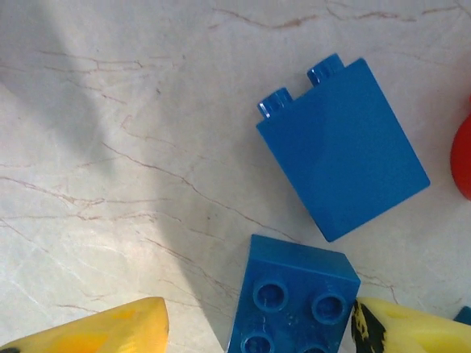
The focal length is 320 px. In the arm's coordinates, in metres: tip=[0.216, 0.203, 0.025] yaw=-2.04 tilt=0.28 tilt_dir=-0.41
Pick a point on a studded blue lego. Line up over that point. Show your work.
Studded blue lego: at (290, 322)
Going straight down, the gripper lands at: (259, 313)
Error right in the image: about 0.009 m
Error up in the image: about -0.001 m
Image right, in the arm's axes = (cos(yaw), sin(yaw)) = (cos(-2.04), sin(-2.04)) = (-0.452, -0.892)
Image up, in the arm's axes = (-sin(yaw), cos(yaw)) = (0.892, -0.452)
Move = error right * image right + error up * image up = 0.009 * (-0.452, -0.892) + (-0.001) * (0.892, -0.452) = (-0.005, -0.008) m
Goal = tip + move = (0.216, 0.203) + (-0.005, -0.008) = (0.211, 0.195) m
Length of the move = sqrt((-0.005)^2 + (-0.008)^2) = 0.009 m
Lined up before moving (within 0.02 m)? 0.009 < 0.02, so yes
